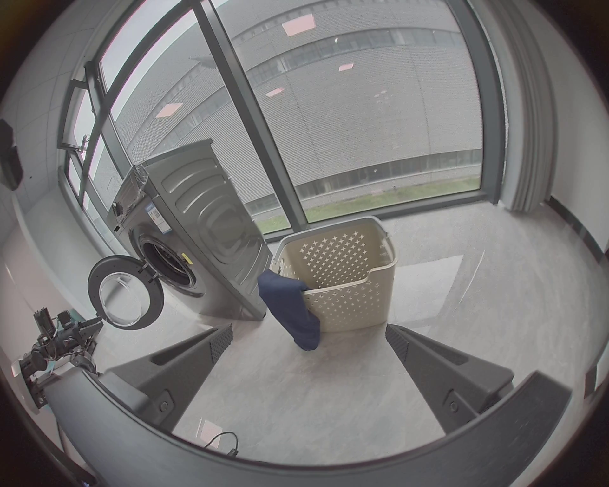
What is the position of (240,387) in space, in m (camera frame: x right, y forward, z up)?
(-0.273, 0.530, -0.617)

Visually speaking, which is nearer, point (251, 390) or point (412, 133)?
point (251, 390)

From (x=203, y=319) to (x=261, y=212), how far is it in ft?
2.925

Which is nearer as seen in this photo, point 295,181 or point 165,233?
point 165,233

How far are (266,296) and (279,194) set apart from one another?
73.0 cm

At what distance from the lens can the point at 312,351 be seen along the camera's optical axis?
0.584 meters

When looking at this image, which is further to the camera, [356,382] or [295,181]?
[295,181]

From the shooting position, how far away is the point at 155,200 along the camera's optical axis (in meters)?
0.381

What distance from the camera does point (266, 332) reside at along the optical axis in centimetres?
72.5

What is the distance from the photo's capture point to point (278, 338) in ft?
2.233

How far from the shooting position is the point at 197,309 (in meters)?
0.878

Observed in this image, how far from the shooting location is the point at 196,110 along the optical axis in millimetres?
779

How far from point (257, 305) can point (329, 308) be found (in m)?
0.415

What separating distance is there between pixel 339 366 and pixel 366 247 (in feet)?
1.508

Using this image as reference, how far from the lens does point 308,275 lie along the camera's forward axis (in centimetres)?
74.1

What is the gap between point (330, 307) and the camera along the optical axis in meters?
0.488

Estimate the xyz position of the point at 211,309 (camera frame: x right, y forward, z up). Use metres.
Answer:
(-0.519, 0.804, -0.372)

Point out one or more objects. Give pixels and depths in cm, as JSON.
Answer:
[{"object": "garment", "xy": [288, 307], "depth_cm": 43.0}]
